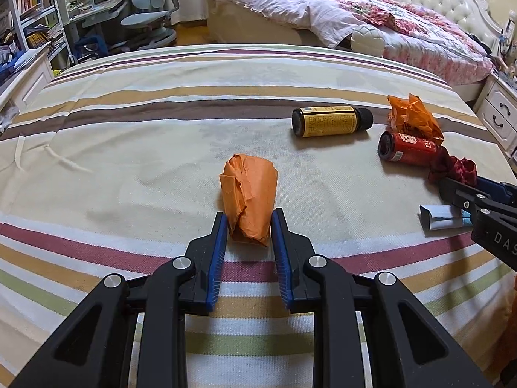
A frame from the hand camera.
nearer of the orange plastic bag at 409,116 and the orange paper wad at 248,179 ... the orange paper wad
required jaw opening for the orange paper wad at 248,179 ... 29 mm
the orange paper wad at 248,179 max extent ... 49 mm
